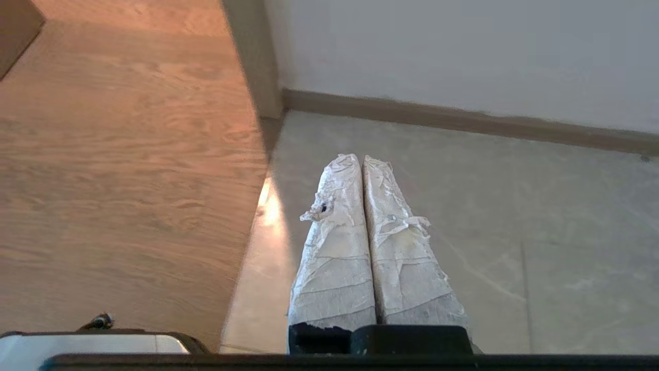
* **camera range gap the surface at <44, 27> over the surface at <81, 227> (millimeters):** 315
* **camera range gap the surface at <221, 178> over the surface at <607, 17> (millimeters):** 243
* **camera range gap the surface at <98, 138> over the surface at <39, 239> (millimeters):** 127
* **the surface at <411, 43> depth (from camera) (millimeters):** 690
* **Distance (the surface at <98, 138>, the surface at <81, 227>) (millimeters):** 258
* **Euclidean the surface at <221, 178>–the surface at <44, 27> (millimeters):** 881
